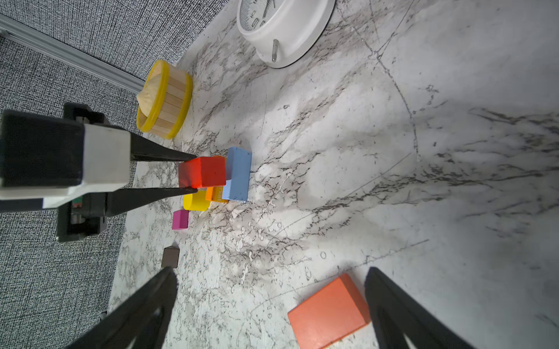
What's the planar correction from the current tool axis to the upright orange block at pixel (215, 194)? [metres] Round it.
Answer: 0.07 metres left and 0.06 metres down
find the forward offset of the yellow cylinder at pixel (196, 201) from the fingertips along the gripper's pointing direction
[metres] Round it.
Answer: 0.18 metres
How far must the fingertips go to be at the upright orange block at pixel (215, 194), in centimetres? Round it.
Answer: 18 centimetres
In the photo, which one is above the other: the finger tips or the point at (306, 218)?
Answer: the point at (306, 218)
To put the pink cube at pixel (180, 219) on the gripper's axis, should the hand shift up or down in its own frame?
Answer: down
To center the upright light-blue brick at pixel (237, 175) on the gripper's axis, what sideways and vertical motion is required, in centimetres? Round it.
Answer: 4 centimetres left and 3 centimetres down
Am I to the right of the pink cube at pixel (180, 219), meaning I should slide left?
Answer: yes
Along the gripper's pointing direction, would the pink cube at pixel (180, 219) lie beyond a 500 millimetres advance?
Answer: no
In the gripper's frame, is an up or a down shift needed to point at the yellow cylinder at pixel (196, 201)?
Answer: down
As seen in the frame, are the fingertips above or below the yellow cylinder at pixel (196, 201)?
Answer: below
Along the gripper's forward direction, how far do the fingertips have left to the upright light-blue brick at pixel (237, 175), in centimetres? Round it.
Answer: 15 centimetres
